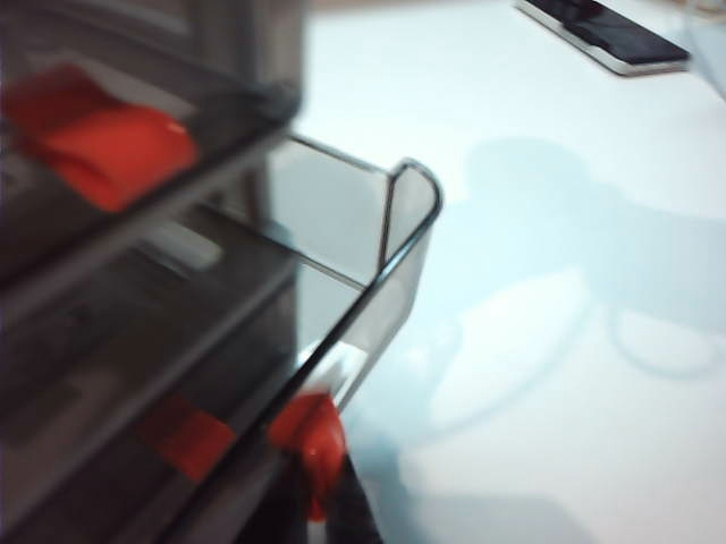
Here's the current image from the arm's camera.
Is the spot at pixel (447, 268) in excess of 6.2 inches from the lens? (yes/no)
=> yes
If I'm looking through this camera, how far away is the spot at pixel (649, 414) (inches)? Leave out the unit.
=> 7.4
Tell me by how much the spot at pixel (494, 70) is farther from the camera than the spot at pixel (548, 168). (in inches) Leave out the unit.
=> 3.0
